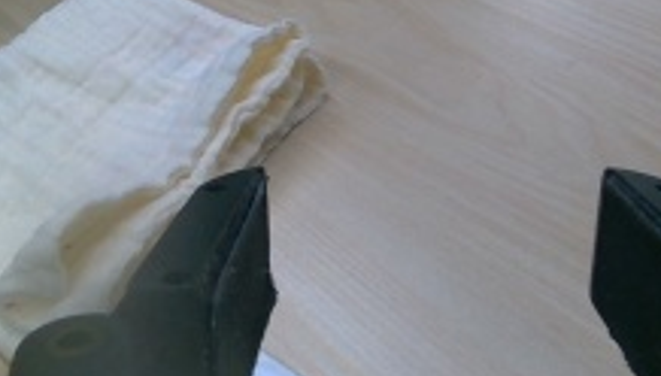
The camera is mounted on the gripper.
[INFO] the cloth at pixel <98, 134> camera distance (mm): 254
[INFO] point <471, 177> camera distance (mm): 222
[INFO] point <189, 365> camera distance (mm): 73
[INFO] point <604, 350> camera distance (mm): 174
[INFO] point <377, 98> camera distance (mm): 257
[INFO] point <274, 68> camera distance (mm): 244
[INFO] point <419, 216> depth (from camera) (mm): 215
